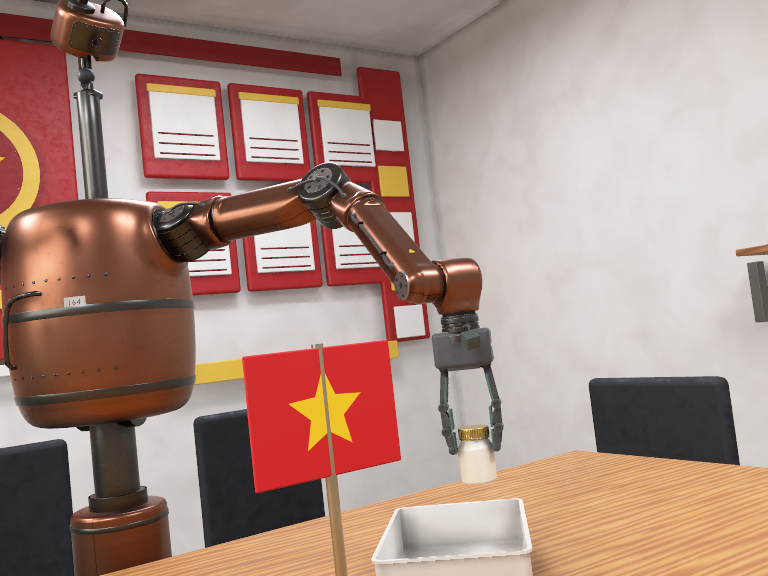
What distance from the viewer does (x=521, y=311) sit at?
479.8 cm

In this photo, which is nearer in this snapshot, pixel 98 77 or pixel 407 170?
pixel 98 77

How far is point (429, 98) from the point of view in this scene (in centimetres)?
547.3

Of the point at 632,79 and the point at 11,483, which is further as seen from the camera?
the point at 632,79

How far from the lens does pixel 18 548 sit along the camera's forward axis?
7.376ft

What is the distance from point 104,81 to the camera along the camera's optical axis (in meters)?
4.249

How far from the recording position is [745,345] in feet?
11.623

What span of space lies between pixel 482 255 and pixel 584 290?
36.34 inches

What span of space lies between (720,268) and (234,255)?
270.7cm

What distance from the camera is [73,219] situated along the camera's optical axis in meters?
1.532

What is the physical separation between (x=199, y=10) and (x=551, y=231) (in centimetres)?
252.7

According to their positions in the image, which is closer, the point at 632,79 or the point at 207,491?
the point at 207,491

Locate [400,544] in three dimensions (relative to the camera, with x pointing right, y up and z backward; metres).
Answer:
(0.029, -0.452, -1.293)

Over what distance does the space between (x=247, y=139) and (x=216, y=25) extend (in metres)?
0.770

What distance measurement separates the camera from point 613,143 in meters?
4.115

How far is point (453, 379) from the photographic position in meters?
5.392

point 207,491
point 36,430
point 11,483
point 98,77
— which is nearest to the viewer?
point 11,483

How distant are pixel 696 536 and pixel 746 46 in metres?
2.953

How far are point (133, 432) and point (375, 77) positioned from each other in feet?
13.119

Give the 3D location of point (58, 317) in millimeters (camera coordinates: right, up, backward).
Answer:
(-668, -61, -1506)

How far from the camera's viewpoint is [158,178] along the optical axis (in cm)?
429.1

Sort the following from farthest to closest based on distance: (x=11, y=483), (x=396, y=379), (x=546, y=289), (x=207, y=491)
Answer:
1. (x=396, y=379)
2. (x=546, y=289)
3. (x=207, y=491)
4. (x=11, y=483)

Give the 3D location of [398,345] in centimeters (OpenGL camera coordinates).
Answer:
(10.2, -40.4, -516.0)
